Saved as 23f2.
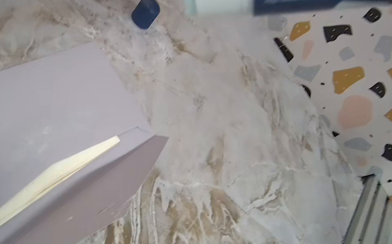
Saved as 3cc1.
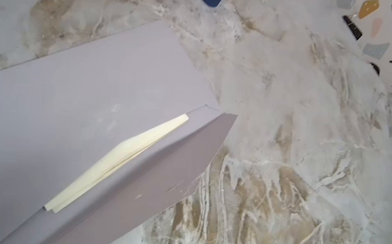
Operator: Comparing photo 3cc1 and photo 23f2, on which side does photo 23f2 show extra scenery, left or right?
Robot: right
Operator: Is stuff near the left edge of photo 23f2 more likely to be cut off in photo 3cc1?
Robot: no
